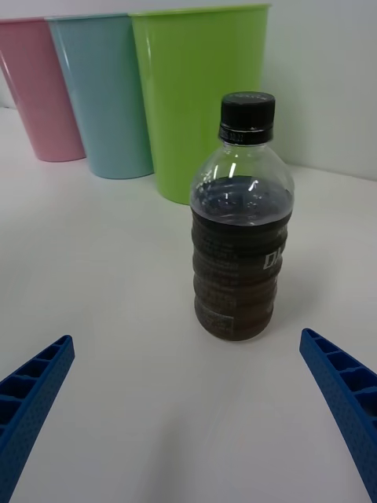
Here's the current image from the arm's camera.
Prompt: Depth of the bottle from the viewer in mm? A rough figure will do.
Response: 186 millimeters.

Prompt: What's the grasp width for the bottle in mm? A rough figure will do.
Response: 63 millimeters.

Prompt: The bottle — real length in mm? A rough figure will do.
Response: 183 millimeters.

